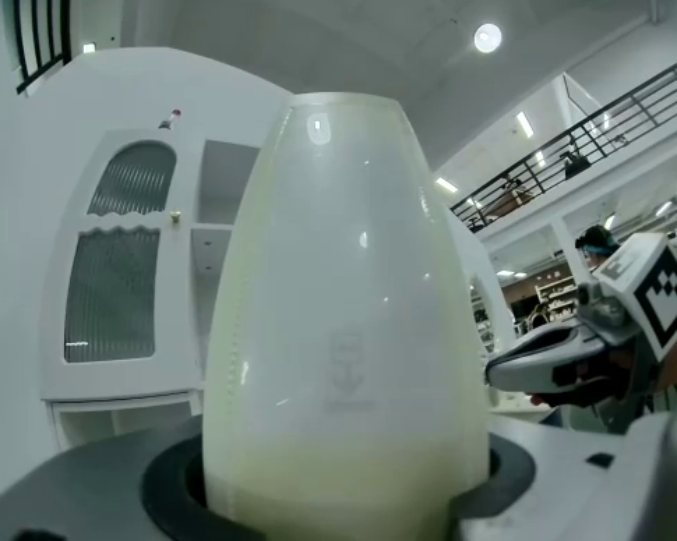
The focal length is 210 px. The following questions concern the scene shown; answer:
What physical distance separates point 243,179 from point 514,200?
4.889m

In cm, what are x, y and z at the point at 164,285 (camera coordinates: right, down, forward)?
(-31.0, 1.8, 31.5)

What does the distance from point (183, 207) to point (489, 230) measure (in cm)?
443.4

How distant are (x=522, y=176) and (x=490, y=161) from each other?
0.926 m

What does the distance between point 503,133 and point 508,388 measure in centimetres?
538.6

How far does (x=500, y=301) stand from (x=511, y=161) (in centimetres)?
428.5

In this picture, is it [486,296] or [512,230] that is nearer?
[486,296]

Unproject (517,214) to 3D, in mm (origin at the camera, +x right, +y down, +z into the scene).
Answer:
(3264, -1139, 3151)

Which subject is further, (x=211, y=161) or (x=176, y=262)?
(x=211, y=161)

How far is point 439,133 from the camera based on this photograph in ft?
12.036

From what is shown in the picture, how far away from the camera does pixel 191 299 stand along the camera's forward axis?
395mm

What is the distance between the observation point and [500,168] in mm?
4063

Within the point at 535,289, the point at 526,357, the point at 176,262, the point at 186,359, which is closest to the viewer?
the point at 526,357

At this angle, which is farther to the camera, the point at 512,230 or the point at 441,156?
the point at 441,156

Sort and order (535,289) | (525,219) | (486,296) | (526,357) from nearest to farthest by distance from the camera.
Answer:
(526,357) < (486,296) < (525,219) < (535,289)

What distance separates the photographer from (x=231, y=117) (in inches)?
34.02

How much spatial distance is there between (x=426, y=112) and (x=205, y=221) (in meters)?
4.327

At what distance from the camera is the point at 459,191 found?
4.710 meters

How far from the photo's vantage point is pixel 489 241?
3476mm

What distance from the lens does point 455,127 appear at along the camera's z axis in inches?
136.70

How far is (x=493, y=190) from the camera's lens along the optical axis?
401.0cm

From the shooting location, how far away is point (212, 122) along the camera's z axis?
785 mm

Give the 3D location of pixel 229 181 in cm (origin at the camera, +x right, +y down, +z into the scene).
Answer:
(-37.3, -31.2, 66.8)
